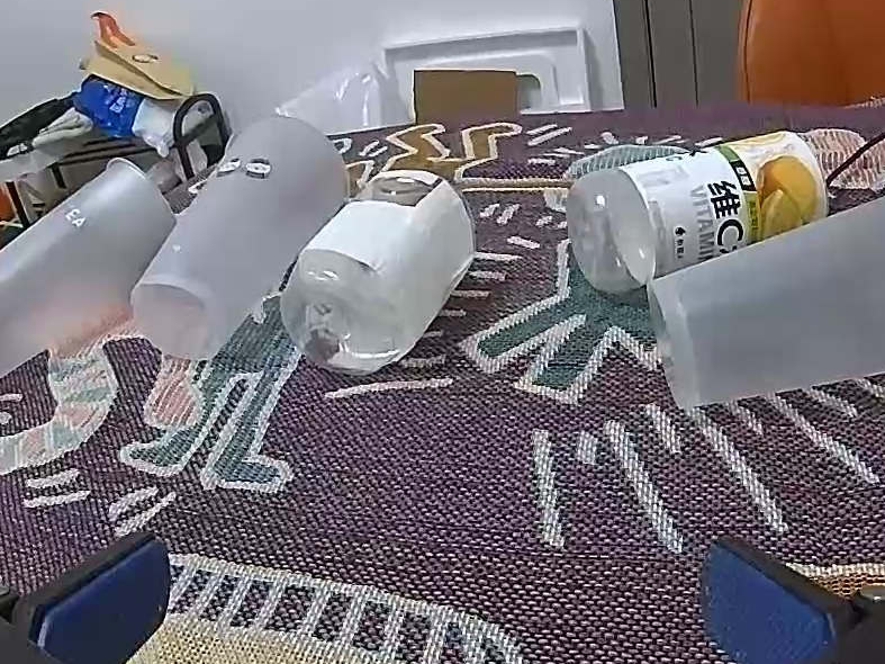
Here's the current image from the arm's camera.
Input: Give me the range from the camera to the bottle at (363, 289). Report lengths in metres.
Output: About 0.381 m.
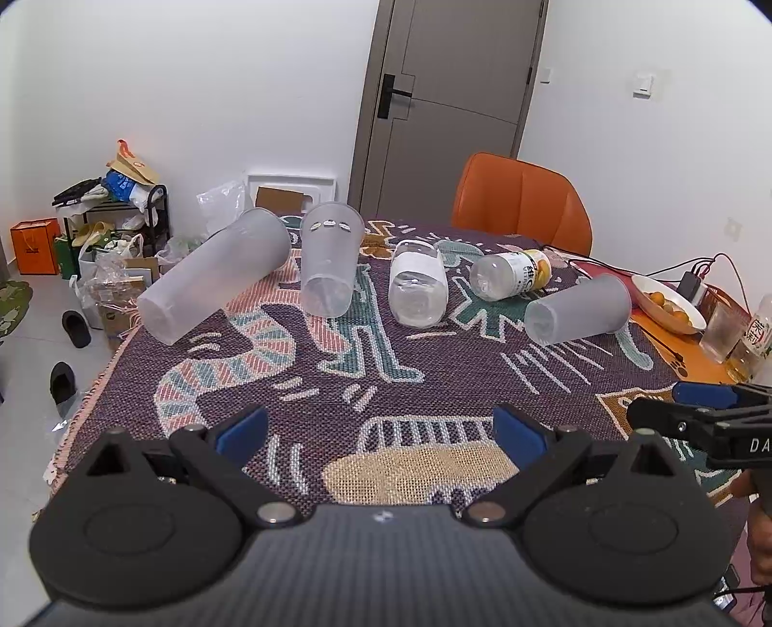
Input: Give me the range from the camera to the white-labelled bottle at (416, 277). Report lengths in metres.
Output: About 0.376 m.
